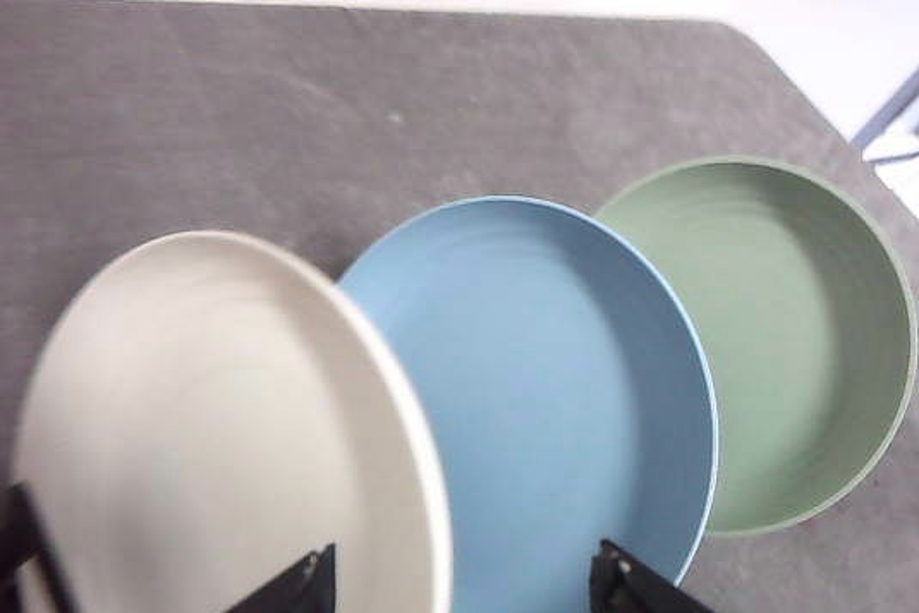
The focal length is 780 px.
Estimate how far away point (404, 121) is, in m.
0.592
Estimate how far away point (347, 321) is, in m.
0.221
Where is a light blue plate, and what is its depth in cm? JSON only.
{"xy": [547, 349], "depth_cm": 33.3}
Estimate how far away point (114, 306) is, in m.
0.284
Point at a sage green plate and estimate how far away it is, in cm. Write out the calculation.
Location: (784, 273)
Endpoints: (720, 159), (840, 497)
Apparent span = √((840 - 720)² + (497 - 159)²) = 359 px
Actual span ≈ 18.0 cm
Depth = focal length · actual span / apparent span = 780 · 18.0 / 359 = 39.1 cm
